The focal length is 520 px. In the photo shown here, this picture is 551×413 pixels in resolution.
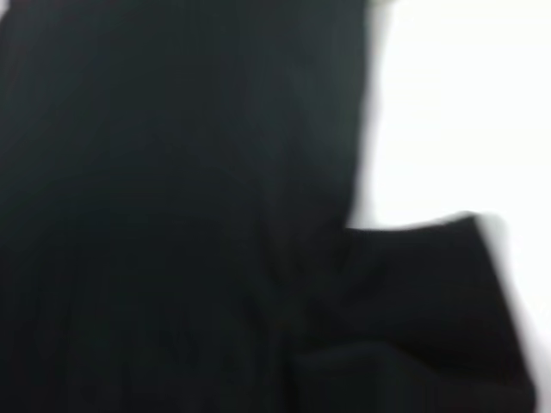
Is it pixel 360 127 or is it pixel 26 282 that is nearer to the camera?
pixel 360 127

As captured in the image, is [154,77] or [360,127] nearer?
[360,127]

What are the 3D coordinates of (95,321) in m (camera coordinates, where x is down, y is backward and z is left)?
(0.078, -0.360, 0.127)

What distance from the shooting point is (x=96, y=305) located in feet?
1.20

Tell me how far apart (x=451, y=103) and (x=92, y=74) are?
350 millimetres

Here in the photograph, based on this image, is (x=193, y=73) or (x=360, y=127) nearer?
(x=360, y=127)

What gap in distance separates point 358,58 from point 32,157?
0.32 metres

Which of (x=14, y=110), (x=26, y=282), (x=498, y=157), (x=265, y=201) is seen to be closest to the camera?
(x=498, y=157)

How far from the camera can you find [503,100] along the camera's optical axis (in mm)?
283

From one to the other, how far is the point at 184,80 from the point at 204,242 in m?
0.15

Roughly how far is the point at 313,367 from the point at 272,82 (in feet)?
0.66

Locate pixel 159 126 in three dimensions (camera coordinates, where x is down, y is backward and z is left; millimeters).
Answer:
(-65, -416, 96)

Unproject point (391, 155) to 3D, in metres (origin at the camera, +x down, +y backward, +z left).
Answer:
(-0.030, -0.302, -0.064)

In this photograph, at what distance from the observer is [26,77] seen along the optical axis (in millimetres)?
567

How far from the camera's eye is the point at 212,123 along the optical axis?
1.270 ft

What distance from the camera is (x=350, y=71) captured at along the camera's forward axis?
1.124 feet

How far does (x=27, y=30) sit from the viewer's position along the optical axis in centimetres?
62.1

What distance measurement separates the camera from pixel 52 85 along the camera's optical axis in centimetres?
53.1

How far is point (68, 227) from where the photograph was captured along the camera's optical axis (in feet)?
1.37

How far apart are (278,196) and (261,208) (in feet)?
0.04

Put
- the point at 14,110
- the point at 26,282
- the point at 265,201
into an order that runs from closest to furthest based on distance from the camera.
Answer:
1. the point at 265,201
2. the point at 26,282
3. the point at 14,110

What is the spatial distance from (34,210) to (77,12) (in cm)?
24.9

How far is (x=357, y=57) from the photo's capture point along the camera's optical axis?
0.35m
